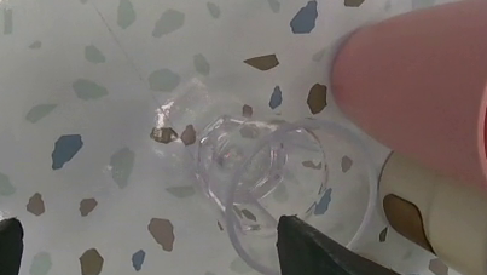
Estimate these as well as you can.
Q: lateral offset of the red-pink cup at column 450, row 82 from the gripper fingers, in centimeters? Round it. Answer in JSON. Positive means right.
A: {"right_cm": 10}
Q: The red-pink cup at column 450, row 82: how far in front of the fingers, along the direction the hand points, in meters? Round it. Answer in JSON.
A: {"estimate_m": 0.04}
